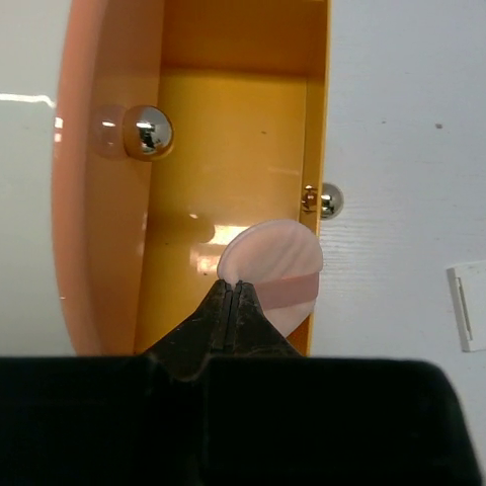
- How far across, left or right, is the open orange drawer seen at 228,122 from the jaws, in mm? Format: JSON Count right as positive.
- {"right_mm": -11}
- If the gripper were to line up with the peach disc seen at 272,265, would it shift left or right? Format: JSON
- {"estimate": "right"}
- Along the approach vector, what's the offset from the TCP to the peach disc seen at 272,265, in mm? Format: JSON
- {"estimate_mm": 9}
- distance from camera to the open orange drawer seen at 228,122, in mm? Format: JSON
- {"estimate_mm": 284}
